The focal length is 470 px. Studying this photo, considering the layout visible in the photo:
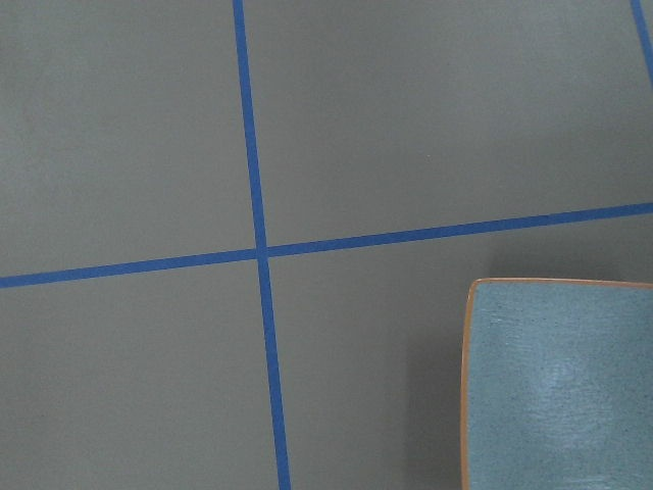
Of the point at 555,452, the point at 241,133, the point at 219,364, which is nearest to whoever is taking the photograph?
the point at 555,452

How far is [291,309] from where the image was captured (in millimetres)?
433

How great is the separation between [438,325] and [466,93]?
225 millimetres

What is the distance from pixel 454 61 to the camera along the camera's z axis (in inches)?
18.33

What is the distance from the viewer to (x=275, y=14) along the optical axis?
0.47m

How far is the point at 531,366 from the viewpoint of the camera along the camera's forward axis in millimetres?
385

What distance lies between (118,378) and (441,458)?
0.29 m

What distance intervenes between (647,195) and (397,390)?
0.30m

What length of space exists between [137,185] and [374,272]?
0.24 m

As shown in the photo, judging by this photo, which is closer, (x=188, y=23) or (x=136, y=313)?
(x=136, y=313)

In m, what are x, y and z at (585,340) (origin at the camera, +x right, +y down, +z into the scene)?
(0.211, 0.076, 0.385)

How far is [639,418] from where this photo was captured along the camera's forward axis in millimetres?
382

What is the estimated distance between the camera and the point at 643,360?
15.08 inches

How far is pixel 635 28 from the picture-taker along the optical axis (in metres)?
0.47

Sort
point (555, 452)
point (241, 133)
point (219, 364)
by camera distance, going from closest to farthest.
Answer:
1. point (555, 452)
2. point (219, 364)
3. point (241, 133)

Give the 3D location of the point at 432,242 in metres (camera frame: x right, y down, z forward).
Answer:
(0.098, -0.004, 0.440)

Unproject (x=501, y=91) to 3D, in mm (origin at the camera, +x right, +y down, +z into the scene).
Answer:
(170, -151, 461)

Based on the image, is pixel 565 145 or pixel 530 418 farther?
pixel 565 145

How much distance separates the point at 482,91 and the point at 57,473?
0.53m

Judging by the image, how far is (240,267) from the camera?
0.44 meters

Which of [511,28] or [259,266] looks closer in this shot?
[259,266]

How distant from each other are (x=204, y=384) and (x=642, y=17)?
1.822 feet

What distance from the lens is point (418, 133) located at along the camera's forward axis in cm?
45.5
